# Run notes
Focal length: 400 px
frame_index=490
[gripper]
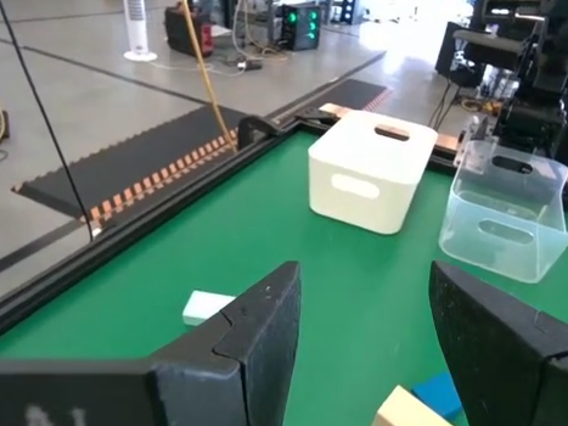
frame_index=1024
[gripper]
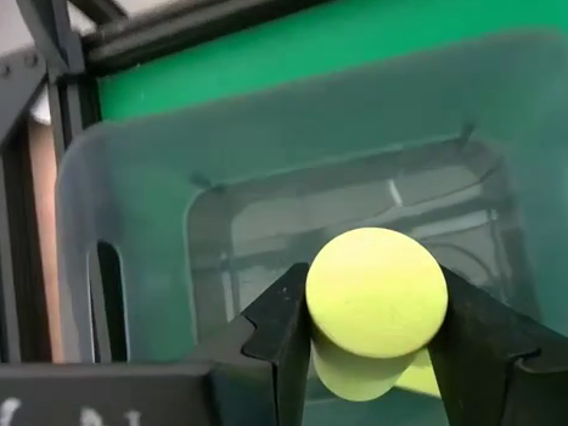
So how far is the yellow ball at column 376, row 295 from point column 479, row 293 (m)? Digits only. 0.02
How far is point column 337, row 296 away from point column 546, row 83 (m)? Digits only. 0.12
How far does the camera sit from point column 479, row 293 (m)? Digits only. 0.08
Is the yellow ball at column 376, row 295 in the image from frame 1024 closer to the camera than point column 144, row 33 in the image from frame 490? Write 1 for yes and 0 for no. 1
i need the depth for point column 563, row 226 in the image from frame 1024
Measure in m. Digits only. 0.18
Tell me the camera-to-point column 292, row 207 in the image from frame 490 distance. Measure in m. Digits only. 0.52
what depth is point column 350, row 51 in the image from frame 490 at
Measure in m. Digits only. 4.79
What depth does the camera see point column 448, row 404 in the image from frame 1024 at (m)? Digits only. 0.08
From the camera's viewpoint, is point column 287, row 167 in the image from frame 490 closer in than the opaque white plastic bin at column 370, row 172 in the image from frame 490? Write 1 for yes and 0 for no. 0
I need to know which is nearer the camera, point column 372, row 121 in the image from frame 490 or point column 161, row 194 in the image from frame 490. point column 372, row 121 in the image from frame 490
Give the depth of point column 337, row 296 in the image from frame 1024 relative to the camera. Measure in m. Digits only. 0.08
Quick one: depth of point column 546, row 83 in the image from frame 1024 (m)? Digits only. 0.13
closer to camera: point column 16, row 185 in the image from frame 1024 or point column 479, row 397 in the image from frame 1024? point column 479, row 397 in the image from frame 1024
